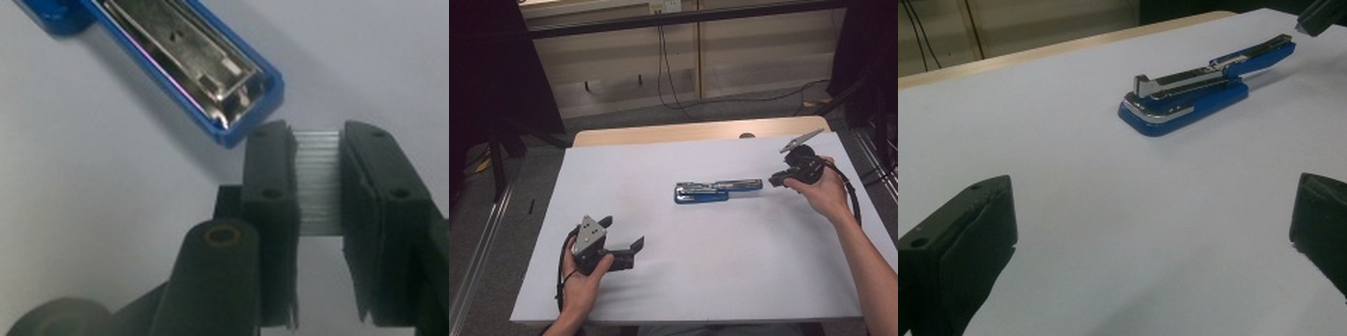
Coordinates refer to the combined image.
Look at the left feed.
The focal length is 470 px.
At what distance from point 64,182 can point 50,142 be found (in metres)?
0.016

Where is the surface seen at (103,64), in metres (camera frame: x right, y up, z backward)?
(-0.044, 0.038, -0.175)

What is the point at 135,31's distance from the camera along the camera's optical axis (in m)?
0.137

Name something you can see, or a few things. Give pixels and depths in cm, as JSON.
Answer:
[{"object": "metal staple channel", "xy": [172, 35], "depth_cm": 13.2}]

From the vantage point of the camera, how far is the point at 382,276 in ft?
0.243

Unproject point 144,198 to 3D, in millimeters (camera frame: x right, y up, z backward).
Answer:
(-26, -10, -159)

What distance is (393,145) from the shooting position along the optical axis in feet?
0.289

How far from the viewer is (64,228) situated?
16.0 cm

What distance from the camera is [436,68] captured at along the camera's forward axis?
15.7 centimetres

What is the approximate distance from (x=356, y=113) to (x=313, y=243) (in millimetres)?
47

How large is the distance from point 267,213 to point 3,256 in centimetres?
11.7

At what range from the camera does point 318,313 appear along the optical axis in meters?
0.142

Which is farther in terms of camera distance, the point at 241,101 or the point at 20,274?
the point at 20,274

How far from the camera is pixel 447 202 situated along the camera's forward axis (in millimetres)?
145

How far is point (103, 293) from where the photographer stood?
0.153m

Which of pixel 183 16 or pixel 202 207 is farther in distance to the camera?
pixel 202 207

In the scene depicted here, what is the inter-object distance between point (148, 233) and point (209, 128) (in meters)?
0.048

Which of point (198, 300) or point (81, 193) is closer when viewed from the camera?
point (198, 300)
